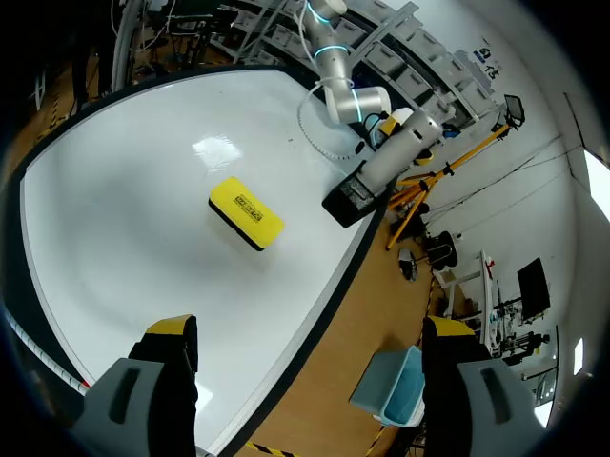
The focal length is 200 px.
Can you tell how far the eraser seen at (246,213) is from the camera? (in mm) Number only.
257
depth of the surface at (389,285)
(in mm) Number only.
1619
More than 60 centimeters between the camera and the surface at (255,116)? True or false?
False
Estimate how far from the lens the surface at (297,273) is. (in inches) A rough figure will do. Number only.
12
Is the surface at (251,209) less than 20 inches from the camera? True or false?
True
